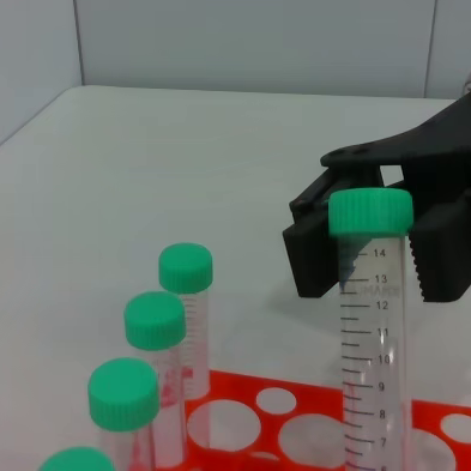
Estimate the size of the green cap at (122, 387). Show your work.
Real size ≈ 2.2 cm
Opposite edges: (120, 358), (126, 430)
Size in the image = √((126 - 120)² + (430 - 358)²) = 72 px
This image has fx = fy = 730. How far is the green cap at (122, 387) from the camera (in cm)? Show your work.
Distance = focal length · real size / size in the image = 730 · 2.2 / 72 = 22.3 cm
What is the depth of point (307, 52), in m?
0.766
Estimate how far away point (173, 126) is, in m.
0.701
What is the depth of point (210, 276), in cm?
27.5
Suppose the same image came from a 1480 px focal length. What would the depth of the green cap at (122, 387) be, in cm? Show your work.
Distance = focal length · real size / size in the image = 1480 · 2.2 / 72 = 45.2 cm
